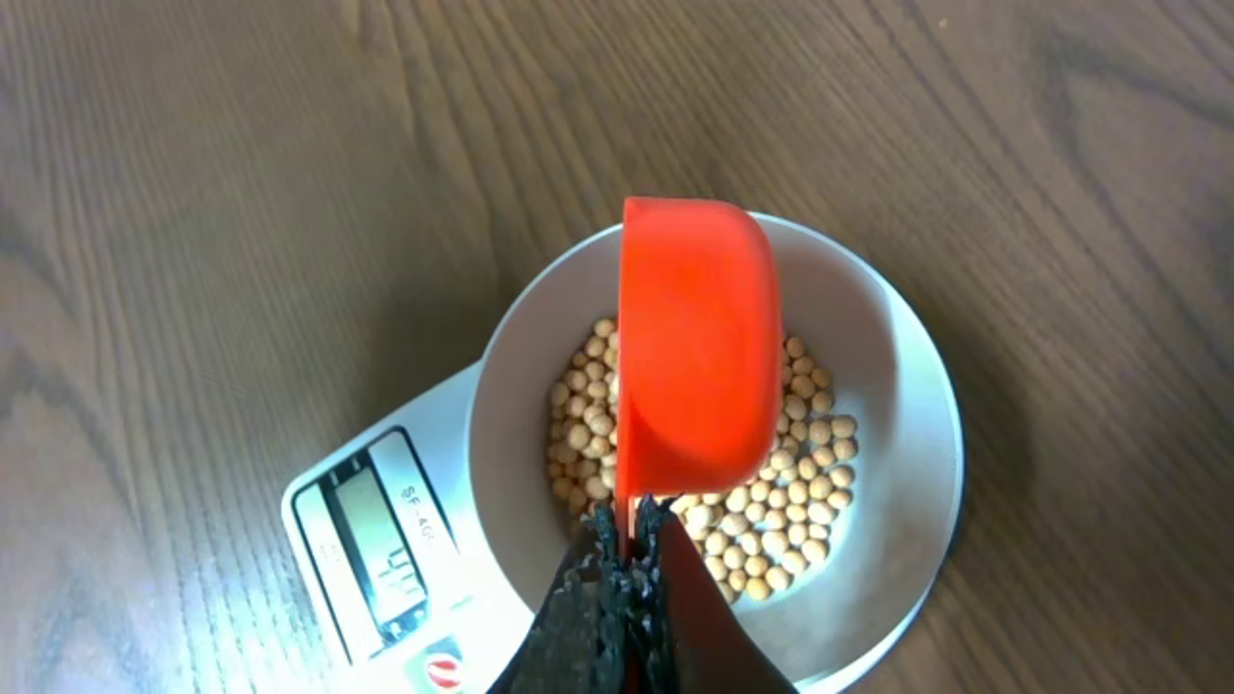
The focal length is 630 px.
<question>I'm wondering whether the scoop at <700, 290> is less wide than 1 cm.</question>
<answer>no</answer>
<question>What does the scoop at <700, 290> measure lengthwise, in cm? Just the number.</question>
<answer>4.9</answer>
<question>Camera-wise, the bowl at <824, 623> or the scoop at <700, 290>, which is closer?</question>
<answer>scoop</answer>
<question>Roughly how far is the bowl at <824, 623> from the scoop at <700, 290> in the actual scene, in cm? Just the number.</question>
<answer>10.0</answer>
